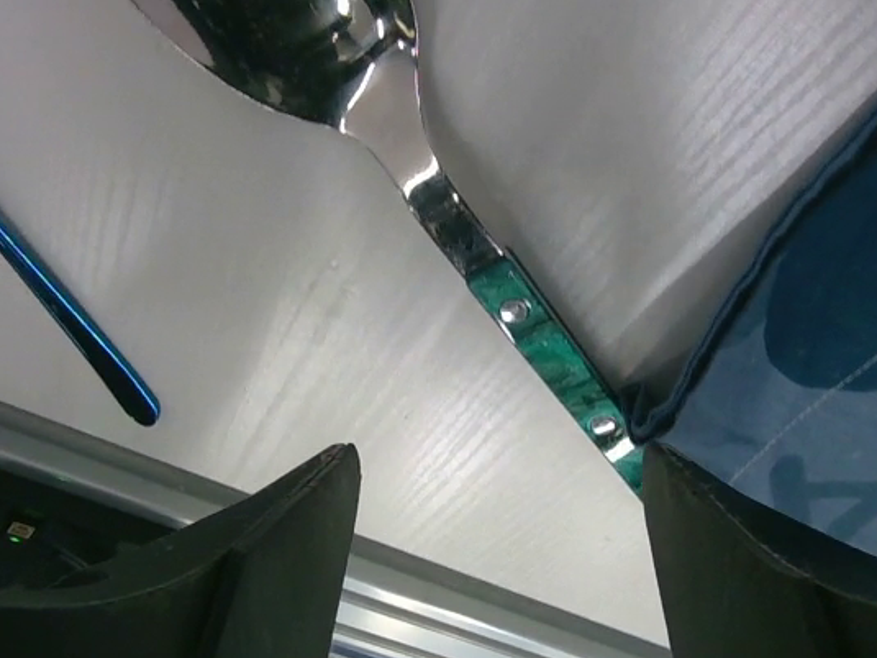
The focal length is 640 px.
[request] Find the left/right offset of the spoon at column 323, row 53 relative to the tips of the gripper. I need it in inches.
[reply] Maybe 1.3 inches to the left.
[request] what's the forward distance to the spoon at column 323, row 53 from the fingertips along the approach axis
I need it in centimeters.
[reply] 3.9 centimeters from the fingertips.
